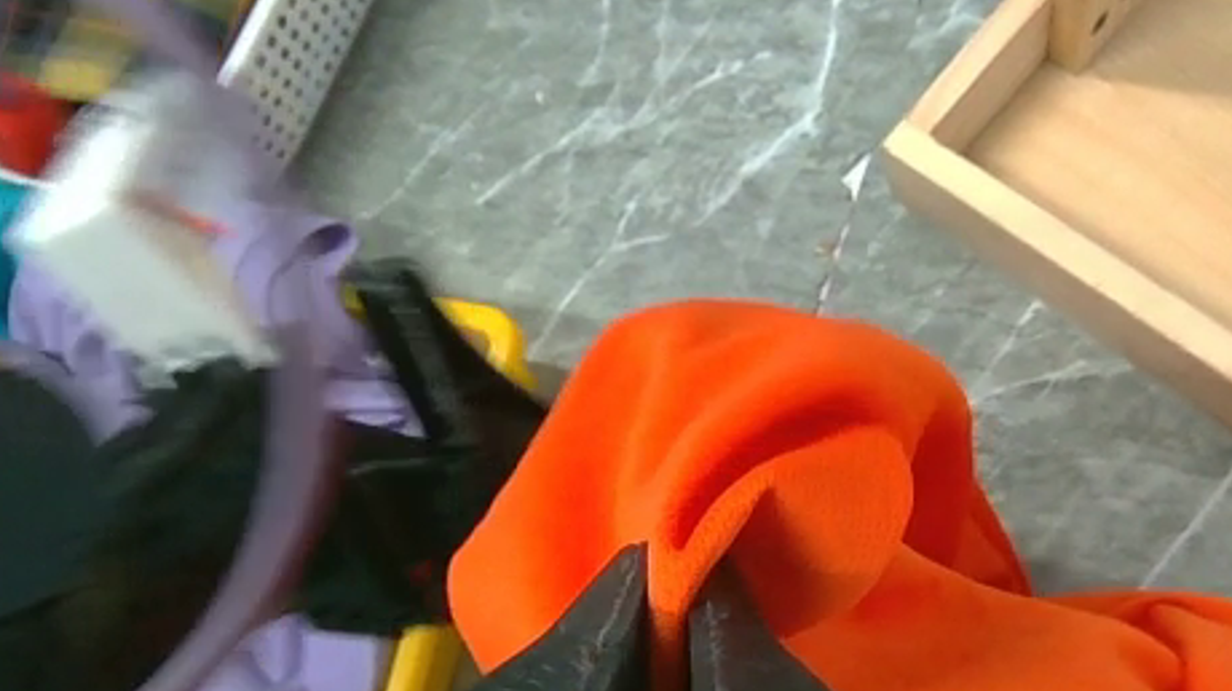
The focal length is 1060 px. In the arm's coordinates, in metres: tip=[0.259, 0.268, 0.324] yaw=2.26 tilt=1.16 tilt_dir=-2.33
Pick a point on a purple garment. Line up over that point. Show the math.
Purple garment: pixel (298, 689)
Spot straight below the gripper: (913, 676)
Gap right in the image ≈ -0.284 m
Gap up in the image ≈ -0.004 m
Image right, in the arm's axes = (cos(yaw), sin(yaw)) = (cos(2.26), sin(2.26)) = (-0.636, 0.772)
Image up, in the arm's axes = (-sin(yaw), cos(yaw)) = (-0.772, -0.636)
Move = gap right × image right + gap up × image up = -0.284 × (-0.636, 0.772) + (-0.004) × (-0.772, -0.636) = (0.184, -0.217) m
New position = tip + move = (0.259, 0.268) + (0.184, -0.217) = (0.443, 0.051) m
Length of the move = √(0.184² + (-0.217)²) = 0.285 m
Lined up to begin with (within 0.02 m)? 0.285 ≥ 0.02, so no
